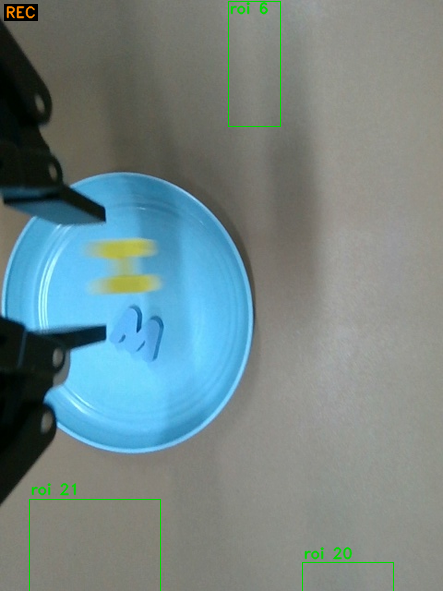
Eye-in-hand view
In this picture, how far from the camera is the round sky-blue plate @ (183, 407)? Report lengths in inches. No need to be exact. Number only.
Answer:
10
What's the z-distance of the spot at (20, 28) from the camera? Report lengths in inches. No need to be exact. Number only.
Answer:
11
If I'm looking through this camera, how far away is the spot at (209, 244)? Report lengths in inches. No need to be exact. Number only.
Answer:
10
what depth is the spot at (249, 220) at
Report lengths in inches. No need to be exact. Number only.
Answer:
10
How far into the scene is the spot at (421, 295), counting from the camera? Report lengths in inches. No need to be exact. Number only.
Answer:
9
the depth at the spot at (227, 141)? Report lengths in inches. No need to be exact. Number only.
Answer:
10
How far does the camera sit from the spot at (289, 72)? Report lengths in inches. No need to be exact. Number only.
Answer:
9
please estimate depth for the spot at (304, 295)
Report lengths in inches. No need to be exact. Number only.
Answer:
10
